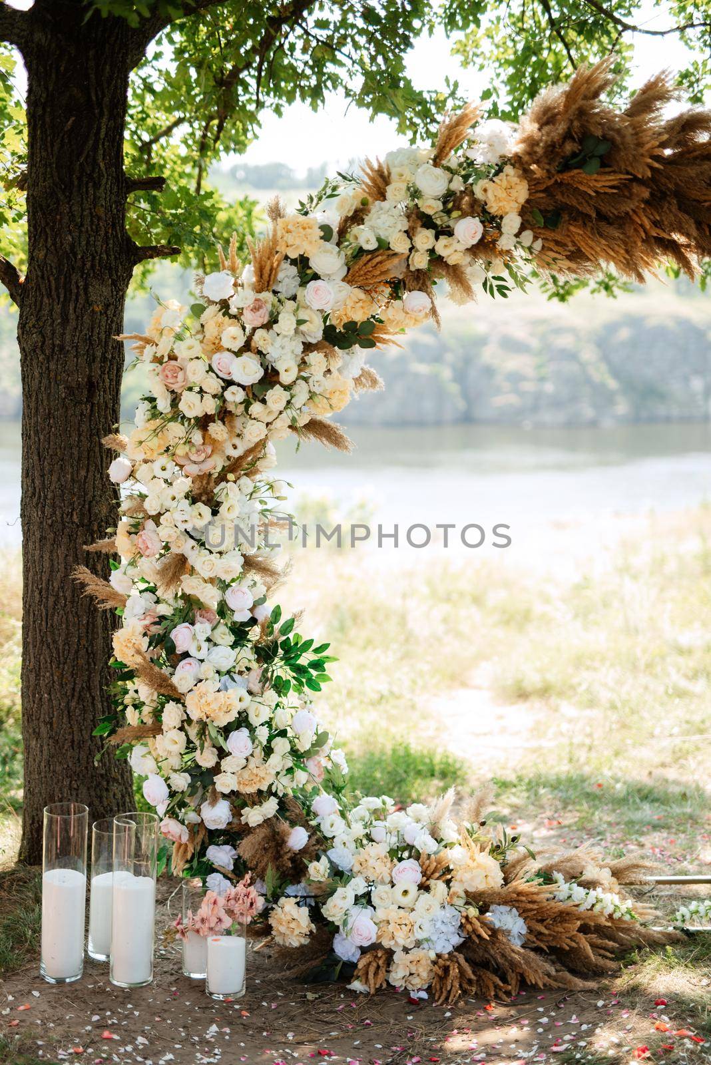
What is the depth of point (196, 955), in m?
3.129
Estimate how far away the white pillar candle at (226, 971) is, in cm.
300.4
